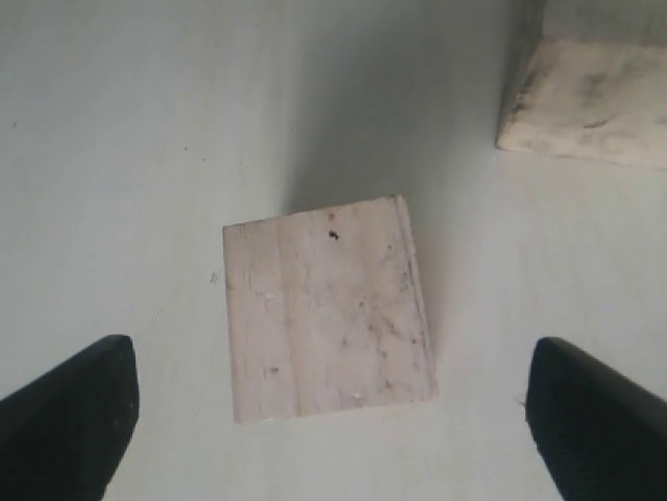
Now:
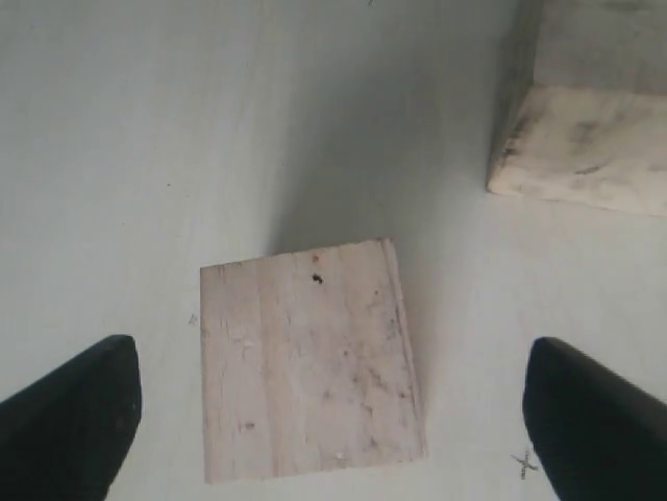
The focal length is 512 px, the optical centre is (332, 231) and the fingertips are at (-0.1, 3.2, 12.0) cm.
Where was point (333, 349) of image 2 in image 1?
[350, 300]
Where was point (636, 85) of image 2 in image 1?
[642, 38]
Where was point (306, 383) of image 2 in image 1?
[325, 331]
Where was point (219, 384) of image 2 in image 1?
[244, 333]
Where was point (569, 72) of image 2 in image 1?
[578, 26]
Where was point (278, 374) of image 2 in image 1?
[299, 323]
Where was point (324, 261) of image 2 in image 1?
[340, 218]
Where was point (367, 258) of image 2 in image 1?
[380, 214]
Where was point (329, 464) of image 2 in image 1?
[348, 404]
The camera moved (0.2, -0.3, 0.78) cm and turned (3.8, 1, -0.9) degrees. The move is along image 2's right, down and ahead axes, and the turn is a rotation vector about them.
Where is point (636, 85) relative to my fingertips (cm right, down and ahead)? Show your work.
Same point in image 1: (642, 38)
Lens distortion: small
With the camera's turn undone = (642, 38) rotated by (-3.8, -1, 0.9) degrees = (626, 82)
Disparity in x = 626 - 636 = -10 px
Pixels from centre = 626 - 332 = 294 px
Depth = (focal length * move right - pixels from centre * move ahead) / disparity = (512 * 0.2 - 294 * 0.78) / (-10) = (102.4 - 229.32) / (-10) = -126.92 / (-10) = 12.7 cm
Right of the camera = (x - centre x) * depth / focal length = (636 - 332) * 12.7 / 512 = 7.5 cm
Down from the camera = (y - centre y) * depth / focal length = (85 - 231) * 12.7 / 512 = -3.6 cm
From the fingertips = (right, down, depth) - fingertips = (7.5, -3.6, 12.7) - (-0.1, 3.2, 12.0) = (7.6, -6.8, 0.7) cm
Is that point where the fingertips would close? no
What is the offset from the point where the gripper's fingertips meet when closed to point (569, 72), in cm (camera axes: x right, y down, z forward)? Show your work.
Same point in image 1: (578, 26)
Lens distortion: small
With the camera's turn undone = (578, 26) rotated by (-3.8, -1, 0.9) degrees = (564, 70)
Disparity in x = 564 - 569 = -5 px, too small to triangulate
Depth by eye ≈ 13.7 cm
Right of the camera = (x - centre x) * depth / focal length = (569 - 332) * 13.7 / 512 = 6.3 cm
Down from the camera = (y - centre y) * depth / focal length = (72 - 231) * 13.7 / 512 = -4.3 cm
From the fingertips = (right, down, depth) - fingertips = (6.3, -4.3, 13.7) - (-0.1, 3.2, 12.0) = (6.4, -7.5, 1.7) cm
Is that point where the fingertips would close? no
